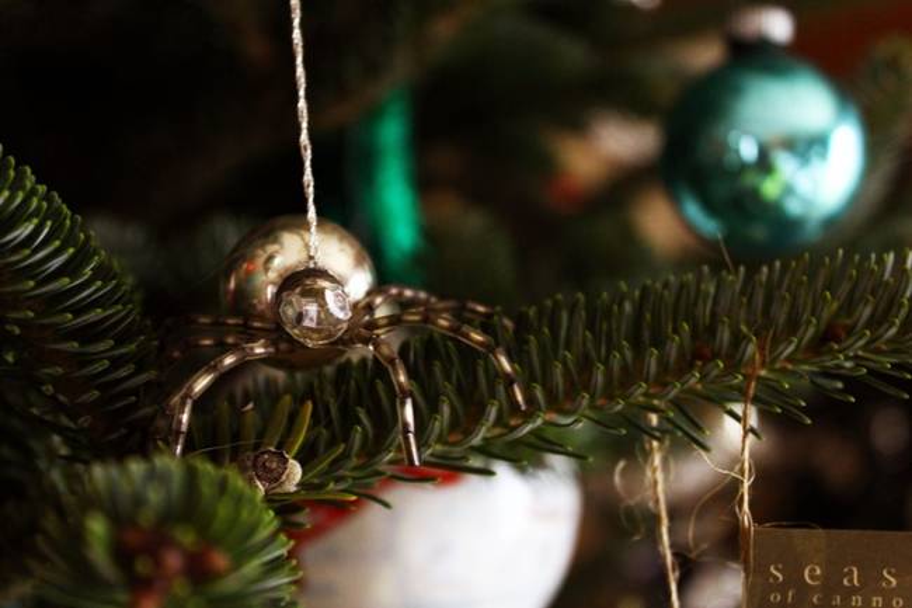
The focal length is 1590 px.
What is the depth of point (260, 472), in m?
0.339
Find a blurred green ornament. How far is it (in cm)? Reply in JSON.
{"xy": [763, 152], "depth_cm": 50.4}
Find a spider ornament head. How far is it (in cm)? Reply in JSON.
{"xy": [313, 306], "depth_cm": 35.4}
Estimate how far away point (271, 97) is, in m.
0.540
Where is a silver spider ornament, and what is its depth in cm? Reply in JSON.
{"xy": [317, 320], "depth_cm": 35.5}
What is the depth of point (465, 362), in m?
0.375
